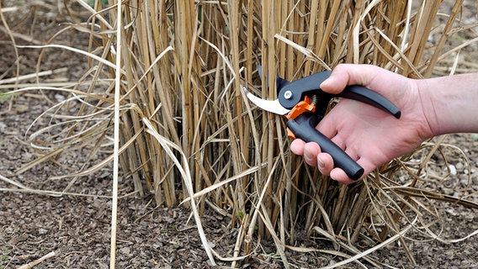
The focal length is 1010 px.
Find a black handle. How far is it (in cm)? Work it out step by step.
Position in the image: (325, 97)
Edges: (278, 87), (399, 109)
Size in the image = √((399 - 278)² + (109 - 87)²) = 123 px
Real size ≈ 14.8 cm
Depth = focal length × real size / size in the image = 1010 × 14.8 / 123 = 121.5 cm
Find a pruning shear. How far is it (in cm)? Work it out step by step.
Position in the image: (314, 108)
Edges: (243, 88), (398, 117)
Size in the image = √((398 - 243)² + (117 - 88)²) = 158 px
Real size ≈ 19.1 cm
Depth = focal length × real size / size in the image = 1010 × 19.1 / 158 = 122.1 cm
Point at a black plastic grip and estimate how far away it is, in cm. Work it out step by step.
Position in the image: (325, 144)
Edges: (295, 118), (361, 176)
Size in the image = √((361 - 295)² + (176 - 118)²) = 88 px
Real size ≈ 10.6 cm
Depth = focal length × real size / size in the image = 1010 × 10.6 / 88 = 121.7 cm
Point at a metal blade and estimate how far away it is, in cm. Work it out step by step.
Position in the image: (267, 103)
Edges: (242, 89), (287, 113)
Size in the image = √((287 - 242)² + (113 - 89)²) = 51 px
Real size ≈ 6.3 cm
Depth = focal length × real size / size in the image = 1010 × 6.3 / 51 = 124.8 cm
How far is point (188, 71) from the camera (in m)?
1.304
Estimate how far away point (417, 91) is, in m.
1.217
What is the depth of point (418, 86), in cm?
121.6
